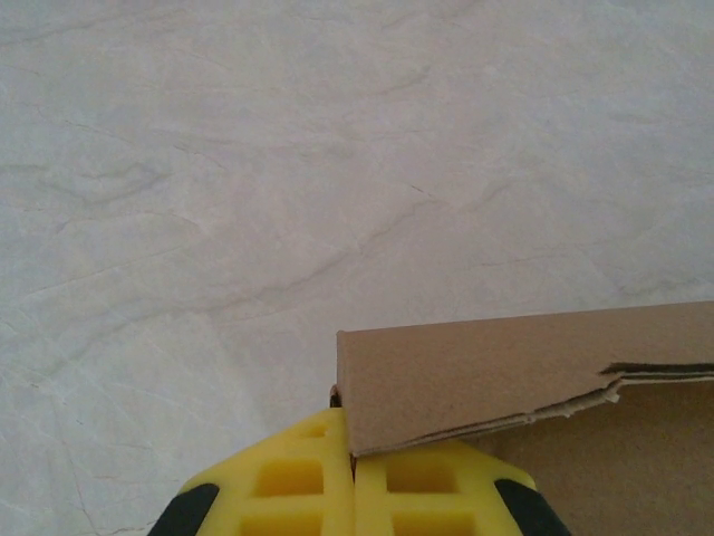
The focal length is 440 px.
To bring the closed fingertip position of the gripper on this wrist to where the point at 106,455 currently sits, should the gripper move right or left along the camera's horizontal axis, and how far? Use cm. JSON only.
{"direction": "left", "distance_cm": 13.6}

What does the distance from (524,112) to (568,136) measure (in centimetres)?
4.1

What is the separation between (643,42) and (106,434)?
0.534 meters

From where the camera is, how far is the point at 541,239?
0.303 meters

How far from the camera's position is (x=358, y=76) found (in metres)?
0.384

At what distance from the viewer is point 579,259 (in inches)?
11.64

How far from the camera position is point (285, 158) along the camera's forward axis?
34.1 cm

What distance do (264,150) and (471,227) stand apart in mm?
170

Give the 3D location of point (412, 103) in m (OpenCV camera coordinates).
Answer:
(0.052, -0.140, 0.368)

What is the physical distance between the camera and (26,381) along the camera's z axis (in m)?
0.261

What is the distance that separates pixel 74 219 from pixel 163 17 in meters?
0.243

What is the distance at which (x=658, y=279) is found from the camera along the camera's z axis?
0.288 metres

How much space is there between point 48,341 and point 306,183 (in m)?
0.199

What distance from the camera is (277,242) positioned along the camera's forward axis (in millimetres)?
305

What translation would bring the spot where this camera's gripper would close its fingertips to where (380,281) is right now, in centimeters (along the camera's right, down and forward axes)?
(1.9, -2.7, 19.7)

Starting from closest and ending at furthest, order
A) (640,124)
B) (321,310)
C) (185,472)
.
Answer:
(185,472) < (321,310) < (640,124)

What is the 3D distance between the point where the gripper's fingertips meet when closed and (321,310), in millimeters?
189

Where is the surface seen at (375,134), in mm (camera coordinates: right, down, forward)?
(20, -108, 351)

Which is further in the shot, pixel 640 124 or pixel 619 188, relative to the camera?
pixel 640 124

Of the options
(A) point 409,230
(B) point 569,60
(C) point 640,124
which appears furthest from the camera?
(B) point 569,60

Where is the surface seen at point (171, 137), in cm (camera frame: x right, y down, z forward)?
(-14.5, -10.6, 35.3)

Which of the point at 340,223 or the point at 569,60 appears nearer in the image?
the point at 340,223

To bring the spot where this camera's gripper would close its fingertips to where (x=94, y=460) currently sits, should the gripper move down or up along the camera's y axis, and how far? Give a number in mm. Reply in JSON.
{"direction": "down", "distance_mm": 70}

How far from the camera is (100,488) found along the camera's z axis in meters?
0.233

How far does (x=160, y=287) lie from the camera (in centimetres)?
29.0

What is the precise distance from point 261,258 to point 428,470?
9.57 inches

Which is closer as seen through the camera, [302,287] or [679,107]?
[302,287]
